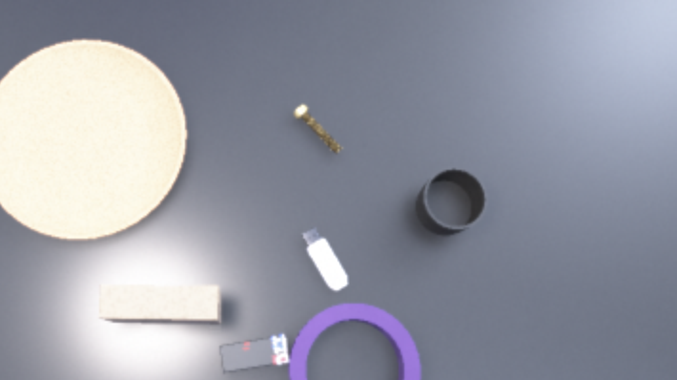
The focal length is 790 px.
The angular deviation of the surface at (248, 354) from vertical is 90 degrees.
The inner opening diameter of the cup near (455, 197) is 5 cm.
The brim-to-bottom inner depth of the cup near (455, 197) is 4 cm.
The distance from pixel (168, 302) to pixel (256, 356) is 9 cm.
